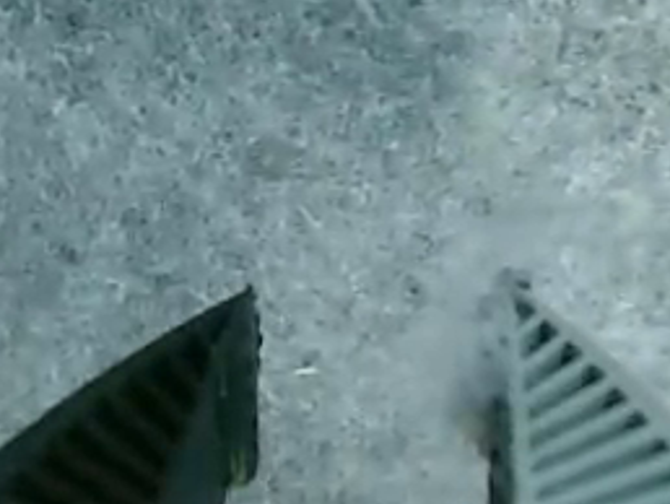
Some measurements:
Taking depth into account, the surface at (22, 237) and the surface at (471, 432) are 6.9 centimeters apart.
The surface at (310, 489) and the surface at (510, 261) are 4.2 centimeters apart.
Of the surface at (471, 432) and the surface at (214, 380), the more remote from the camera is the surface at (471, 432).
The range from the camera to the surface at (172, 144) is 16.3 centimeters.
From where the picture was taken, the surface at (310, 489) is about 16.6 centimeters away.
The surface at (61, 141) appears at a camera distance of 16.4 centimeters.
